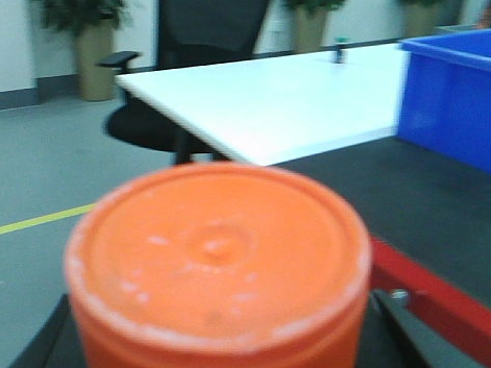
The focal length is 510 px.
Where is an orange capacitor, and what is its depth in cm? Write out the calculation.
Position in the image: (218, 297)
Edges: (72, 307), (365, 307)
Size in the image = 365 - 72 = 293 px
Real size ≈ 4.2 cm
Depth = focal length * real size / size in the image = 510 * 4.2 / 293 = 7.3 cm
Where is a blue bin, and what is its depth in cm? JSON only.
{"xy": [482, 99], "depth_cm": 75.7}
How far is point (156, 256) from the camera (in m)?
0.076
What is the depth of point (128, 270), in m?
0.074
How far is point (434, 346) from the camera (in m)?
0.084
